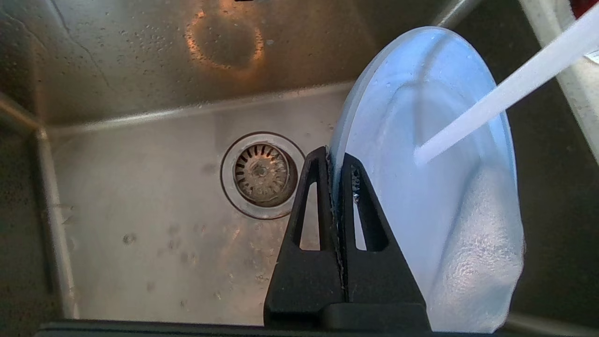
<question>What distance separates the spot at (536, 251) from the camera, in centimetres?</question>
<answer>Estimated at 34.1 cm.</answer>
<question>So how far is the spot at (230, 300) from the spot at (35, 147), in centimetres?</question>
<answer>Roughly 26.4 cm.</answer>
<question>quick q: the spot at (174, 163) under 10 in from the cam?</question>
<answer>no</answer>
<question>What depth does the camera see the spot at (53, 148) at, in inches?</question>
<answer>I'd estimate 13.6 in.</answer>
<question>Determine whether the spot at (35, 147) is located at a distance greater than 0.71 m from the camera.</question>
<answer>no</answer>
